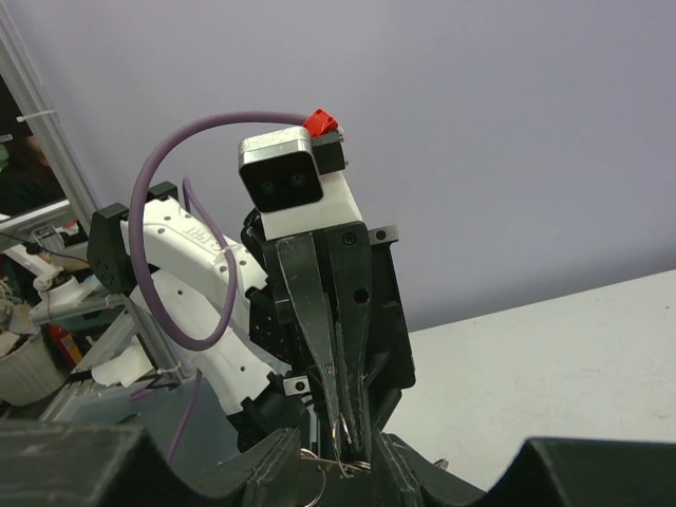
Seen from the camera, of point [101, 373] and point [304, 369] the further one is point [101, 373].
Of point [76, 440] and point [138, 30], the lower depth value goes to point [76, 440].
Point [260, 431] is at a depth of 48.1 cm.
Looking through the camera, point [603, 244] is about 77.4 cm away.
